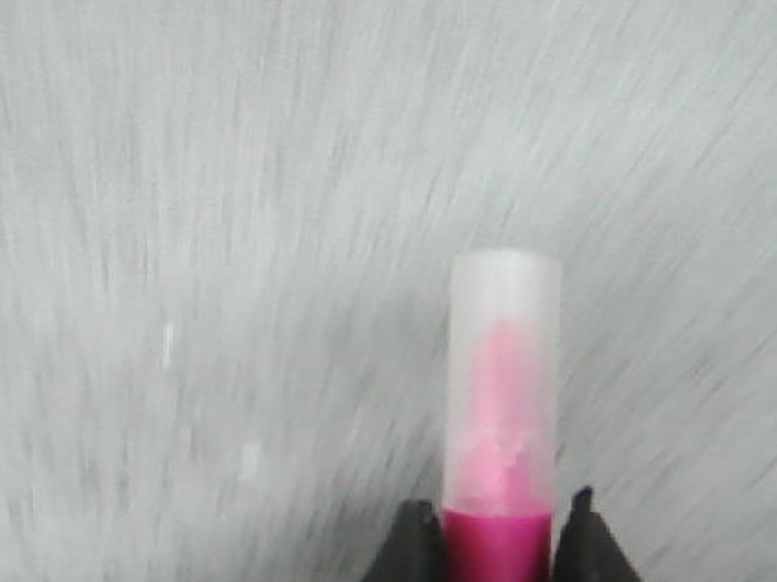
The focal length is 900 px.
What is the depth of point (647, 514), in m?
0.220
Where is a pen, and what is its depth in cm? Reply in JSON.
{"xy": [498, 467], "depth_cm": 10.7}
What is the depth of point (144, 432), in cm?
22.5
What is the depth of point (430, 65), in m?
0.264
